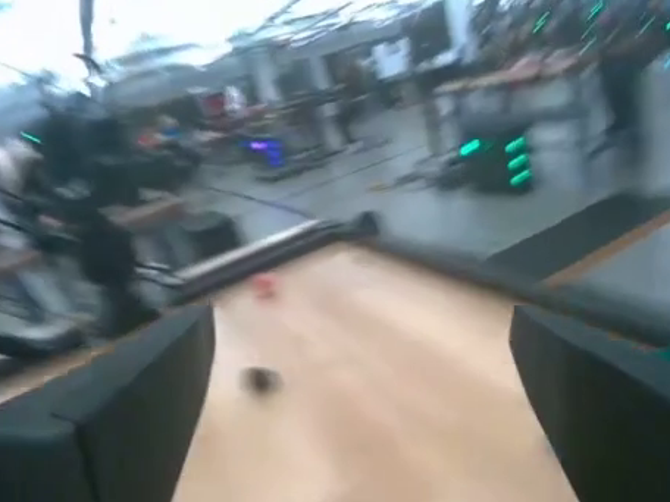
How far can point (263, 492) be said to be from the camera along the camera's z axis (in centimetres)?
33.8

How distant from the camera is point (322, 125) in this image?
3903 millimetres

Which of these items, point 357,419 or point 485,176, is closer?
point 357,419

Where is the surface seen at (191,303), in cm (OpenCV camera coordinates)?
(-22.4, 8.2, 74.6)

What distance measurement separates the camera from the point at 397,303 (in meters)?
0.553

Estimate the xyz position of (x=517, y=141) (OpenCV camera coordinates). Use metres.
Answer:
(1.144, -0.685, 3.016)

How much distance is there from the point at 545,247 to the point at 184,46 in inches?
119.34

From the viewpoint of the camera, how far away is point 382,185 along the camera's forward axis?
3792mm

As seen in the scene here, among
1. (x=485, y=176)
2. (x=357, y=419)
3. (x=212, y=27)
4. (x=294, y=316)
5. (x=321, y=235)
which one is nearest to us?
(x=357, y=419)

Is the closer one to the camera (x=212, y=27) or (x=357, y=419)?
(x=357, y=419)

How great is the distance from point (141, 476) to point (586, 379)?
0.074m

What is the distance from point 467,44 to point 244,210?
2076 millimetres

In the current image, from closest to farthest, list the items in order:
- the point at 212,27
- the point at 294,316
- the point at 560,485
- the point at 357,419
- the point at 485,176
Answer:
the point at 560,485
the point at 357,419
the point at 294,316
the point at 485,176
the point at 212,27

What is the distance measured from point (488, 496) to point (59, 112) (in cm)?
60.1

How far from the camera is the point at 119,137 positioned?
590 mm

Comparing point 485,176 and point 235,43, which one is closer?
point 485,176

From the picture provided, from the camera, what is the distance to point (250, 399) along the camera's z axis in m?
0.450

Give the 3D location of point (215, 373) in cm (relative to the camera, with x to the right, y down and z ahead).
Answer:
(-12.9, 13.2, 51.3)

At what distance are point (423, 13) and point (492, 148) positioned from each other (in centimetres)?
123.8

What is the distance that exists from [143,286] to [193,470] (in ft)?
1.309

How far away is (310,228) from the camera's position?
34.18 inches

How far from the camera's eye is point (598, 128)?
276.8 cm

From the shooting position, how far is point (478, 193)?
325.8cm
